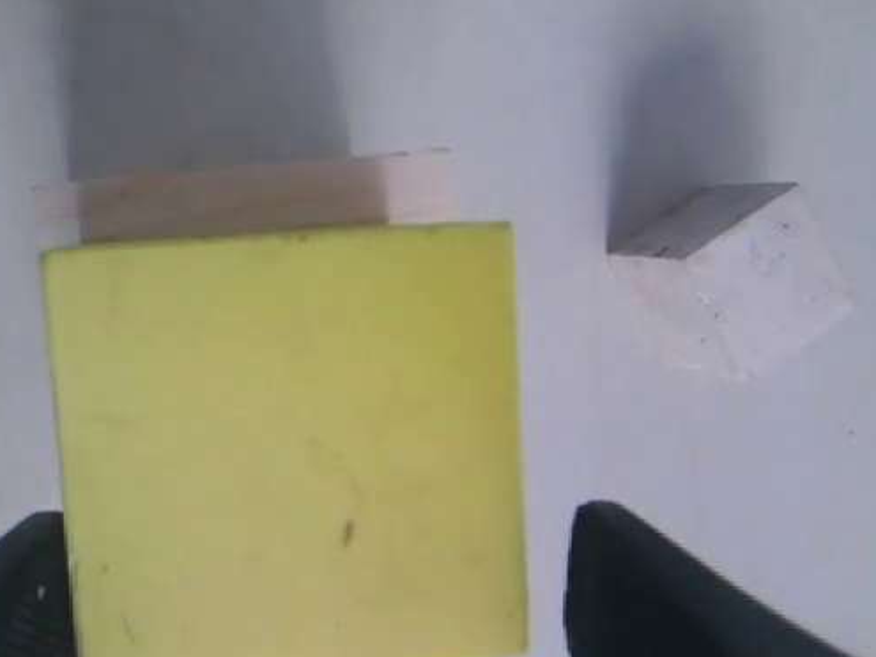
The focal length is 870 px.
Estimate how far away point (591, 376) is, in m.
0.271
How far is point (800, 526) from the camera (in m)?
0.292
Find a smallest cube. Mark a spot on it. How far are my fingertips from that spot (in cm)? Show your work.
Where the fingertips would meet: pixel (327, 572), depth ≈ 12.0 cm
Smallest cube: pixel (733, 278), depth ≈ 23.2 cm
Forward = object depth − fingertip depth = 23.2 − 12.0 = 11.2 cm
Right of the fingertips ≈ 10.9 cm
Down from the fingertips ≈ -4.7 cm
Total distance = √(forward² + right² + down²) = √(11.2² + 10.9² + (-4.7)²) = 16.3 cm
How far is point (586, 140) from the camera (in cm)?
26.1
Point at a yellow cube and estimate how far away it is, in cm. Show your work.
Location: (292, 479)
Opposite edges: (64, 487), (519, 447)
Apparent size = √((519 − 64)² + (487 − 447)²) = 457 px
Real size ≈ 5.9 cm
Depth = focal length × real size ÷ apparent size = 870 × 5.9 ÷ 457 = 11.2 cm
